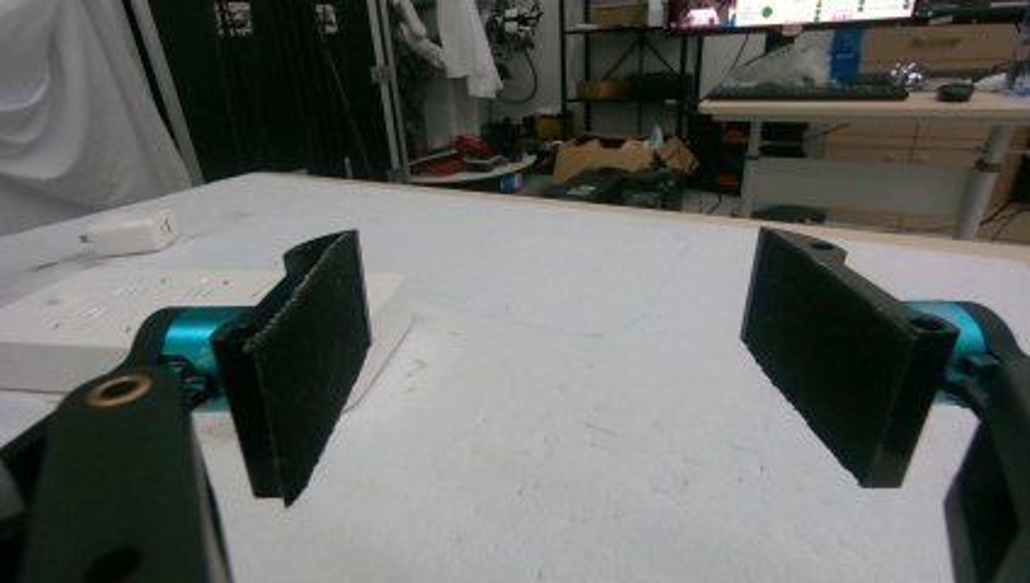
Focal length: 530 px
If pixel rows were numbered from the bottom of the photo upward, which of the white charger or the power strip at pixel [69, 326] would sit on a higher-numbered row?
The white charger

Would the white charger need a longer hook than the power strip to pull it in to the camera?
Yes

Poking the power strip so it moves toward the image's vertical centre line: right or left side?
Left

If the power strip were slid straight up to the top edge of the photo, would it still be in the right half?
No

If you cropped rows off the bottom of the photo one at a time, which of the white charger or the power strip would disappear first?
The power strip

